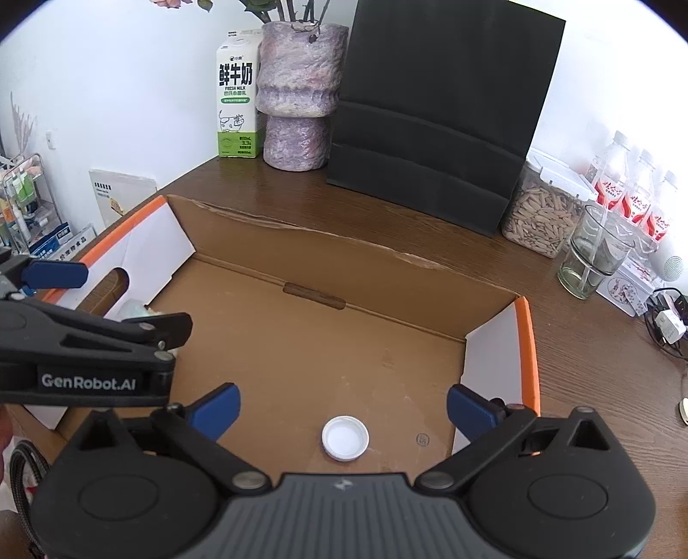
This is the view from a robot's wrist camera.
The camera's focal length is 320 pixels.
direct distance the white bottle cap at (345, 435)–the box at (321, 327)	9.7 cm
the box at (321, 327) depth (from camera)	26.4 cm
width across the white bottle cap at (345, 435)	3.0 cm
